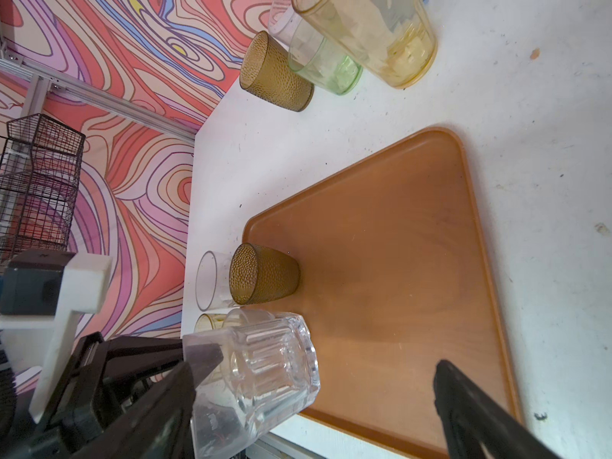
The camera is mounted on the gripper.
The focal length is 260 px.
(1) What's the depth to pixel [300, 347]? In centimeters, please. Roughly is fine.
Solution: Roughly 21 cm from the viewpoint.
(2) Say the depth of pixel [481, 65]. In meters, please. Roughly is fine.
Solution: Close to 0.23 m.
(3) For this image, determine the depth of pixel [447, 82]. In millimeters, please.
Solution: I'd say 250 mm.
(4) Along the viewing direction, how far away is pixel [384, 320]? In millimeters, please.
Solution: 259 mm or so.
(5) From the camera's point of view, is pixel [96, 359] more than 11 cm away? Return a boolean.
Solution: true
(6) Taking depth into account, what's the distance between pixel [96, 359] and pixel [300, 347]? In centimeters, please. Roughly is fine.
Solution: I get 15 cm.
